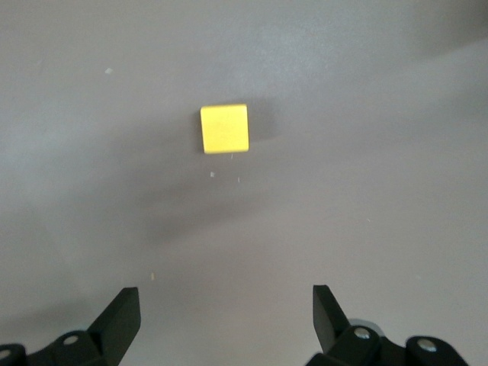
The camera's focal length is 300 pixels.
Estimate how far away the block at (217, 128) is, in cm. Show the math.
Real span: about 5.5 cm
Endpoints: (200, 130), (249, 127)
Span in the image = sqrt((249 - 200)^2 + (130 - 127)^2) = 49 px
Distance = focal length * real span / span in the image = 300 * 5.5 / 49 = 33.7 cm
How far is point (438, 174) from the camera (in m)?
0.396
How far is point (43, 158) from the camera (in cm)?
36.4
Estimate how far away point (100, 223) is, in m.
0.392
